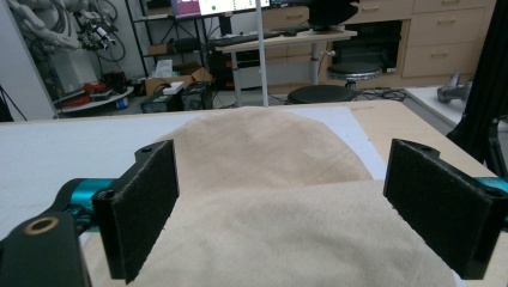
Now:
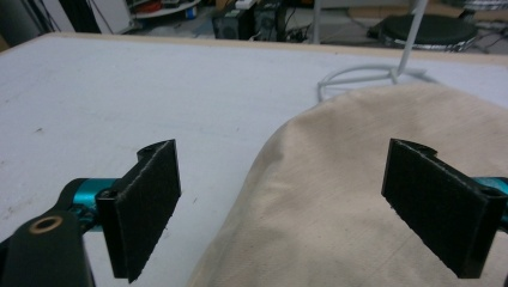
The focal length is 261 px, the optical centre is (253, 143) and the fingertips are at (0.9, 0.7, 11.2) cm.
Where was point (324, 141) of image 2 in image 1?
[183, 152]
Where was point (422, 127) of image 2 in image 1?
[251, 134]
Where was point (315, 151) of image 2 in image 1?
[179, 160]
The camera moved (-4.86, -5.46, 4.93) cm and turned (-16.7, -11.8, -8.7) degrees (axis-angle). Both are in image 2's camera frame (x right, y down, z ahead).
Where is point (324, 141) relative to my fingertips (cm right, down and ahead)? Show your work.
Match in image 1: (183, 152)
Lens distortion: small
Corrected for the turn = (183, 152) rotated by (16.7, 11.8, 8.7) degrees = (242, 69)
Shift in x = 242 - 324 = -82 px
Pixels from centre = 242 - 253 = -11 px
Depth = (focal length * move right - pixels from centre * move ahead) / shift = (261 * (-4.86) - (-11) * 4.93) / (-82) = (-1268.46 - (-54.23)) / (-82) = -1214.23 / (-82) = 14.8 cm
Right of the camera = (x - centre x) * depth / focal length = (324 - 253) * 14.8 / 261 = 4.0 cm
Down from the camera = (y - centre y) * depth / focal length = (141 - 143) * 14.8 / 261 = -0.1 cm
From the fingertips = (right, down, depth) - fingertips = (4.0, -0.1, 14.8) - (0.9, 0.7, 11.2) = (3.1, -0.8, 3.6) cm
Between the fingers? no
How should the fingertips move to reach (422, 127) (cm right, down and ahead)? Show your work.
Match in image 1: (251, 134)
Lens distortion: small
Corrected for the turn = (251, 134) rotated by (16.7, 11.8, 8.7) degrees = (315, 58)
Shift in x = 315 - 422 = -107 px
Pixels from centre = 315 - 253 = 62 px
Depth = (focal length * move right - pixels from centre * move ahead) / shift = (261 * (-4.86) - 62 * 4.93) / (-107) = (-1268.46 - 305.66) / (-107) = -1574.12 / (-107) = 14.7 cm
Right of the camera = (x - centre x) * depth / focal length = (422 - 253) * 14.7 / 261 = 9.5 cm
Down from the camera = (y - centre y) * depth / focal length = (127 - 143) * 14.7 / 261 = -0.9 cm
From the fingertips = (right, down, depth) - fingertips = (9.5, -0.9, 14.7) - (0.9, 0.7, 11.2) = (8.6, -1.6, 3.5) cm
Between the fingers? no
